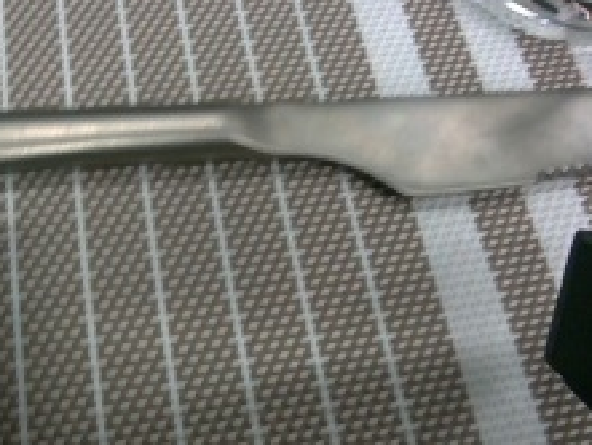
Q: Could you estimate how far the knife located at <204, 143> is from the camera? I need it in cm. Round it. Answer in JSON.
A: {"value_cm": 11}
